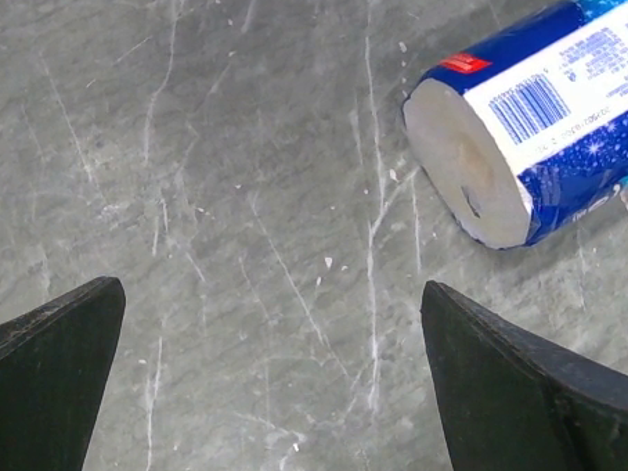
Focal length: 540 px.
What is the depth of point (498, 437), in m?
0.103
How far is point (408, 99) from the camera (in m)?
0.301
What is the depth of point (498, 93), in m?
0.239
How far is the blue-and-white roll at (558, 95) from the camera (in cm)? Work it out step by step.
Actual size: about 9.2 cm
Opposite edges: (517, 24), (615, 191)
Size in pixels = sqrt((615 - 517)^2 + (191 - 24)^2) = 194 px
Distance = focal length * actual size / size in pixels = 540 * 9.2 / 194 = 25.6 cm
